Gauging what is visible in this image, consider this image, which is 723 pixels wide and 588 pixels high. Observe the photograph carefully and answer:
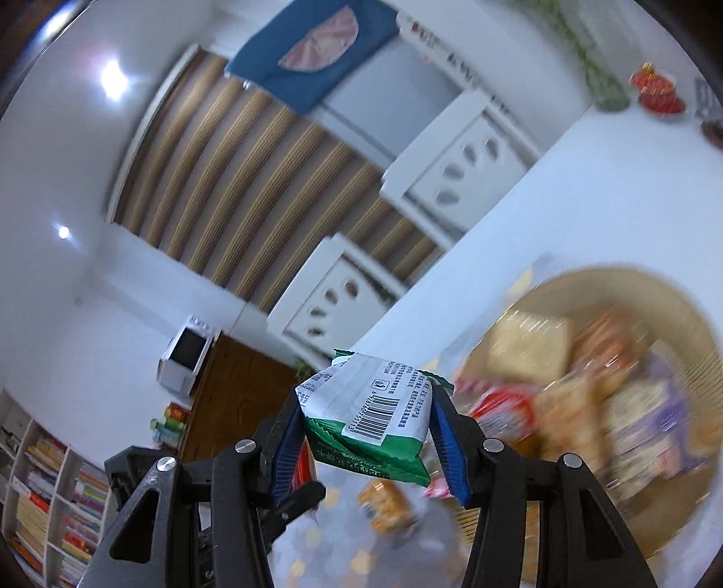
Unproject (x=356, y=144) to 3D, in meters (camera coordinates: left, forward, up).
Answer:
(0.019, 0.837, 0.606)

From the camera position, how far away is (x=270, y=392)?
1.695 meters

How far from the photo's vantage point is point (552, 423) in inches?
6.28

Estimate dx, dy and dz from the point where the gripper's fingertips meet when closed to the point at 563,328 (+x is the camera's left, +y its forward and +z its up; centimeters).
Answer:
(-17.8, 6.9, 2.6)

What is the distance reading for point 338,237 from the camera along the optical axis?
0.675 metres

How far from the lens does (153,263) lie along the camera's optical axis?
1511 mm

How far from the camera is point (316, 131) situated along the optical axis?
1.297 meters

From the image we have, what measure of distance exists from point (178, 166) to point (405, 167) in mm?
1514

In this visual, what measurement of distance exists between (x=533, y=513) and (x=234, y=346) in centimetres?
189.8

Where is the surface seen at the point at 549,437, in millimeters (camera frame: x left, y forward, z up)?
(-139, 156, -89)

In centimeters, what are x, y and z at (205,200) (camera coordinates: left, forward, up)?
(96.3, 139.9, 71.4)

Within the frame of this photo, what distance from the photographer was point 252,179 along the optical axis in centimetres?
139.1

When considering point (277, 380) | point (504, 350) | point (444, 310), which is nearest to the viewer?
point (504, 350)

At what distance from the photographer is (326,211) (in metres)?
1.576

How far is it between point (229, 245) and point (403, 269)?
115.8 cm

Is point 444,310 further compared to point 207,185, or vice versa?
point 207,185

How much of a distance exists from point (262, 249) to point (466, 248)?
1460mm

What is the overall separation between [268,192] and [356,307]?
113.0 centimetres

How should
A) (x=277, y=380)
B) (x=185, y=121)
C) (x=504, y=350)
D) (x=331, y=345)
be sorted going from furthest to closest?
(x=277, y=380) → (x=185, y=121) → (x=331, y=345) → (x=504, y=350)

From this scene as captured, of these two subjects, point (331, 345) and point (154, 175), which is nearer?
point (331, 345)

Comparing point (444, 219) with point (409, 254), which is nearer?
point (444, 219)

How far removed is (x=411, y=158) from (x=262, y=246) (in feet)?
4.366

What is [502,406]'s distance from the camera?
0.195 m

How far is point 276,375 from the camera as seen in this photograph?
1.847 m

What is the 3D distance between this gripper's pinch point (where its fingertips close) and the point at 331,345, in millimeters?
694

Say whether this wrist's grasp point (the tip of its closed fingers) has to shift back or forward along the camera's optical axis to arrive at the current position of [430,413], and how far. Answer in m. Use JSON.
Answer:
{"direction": "back", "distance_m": 0.036}

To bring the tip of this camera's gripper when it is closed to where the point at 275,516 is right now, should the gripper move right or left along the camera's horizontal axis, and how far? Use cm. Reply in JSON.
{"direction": "left", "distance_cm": 5.7}
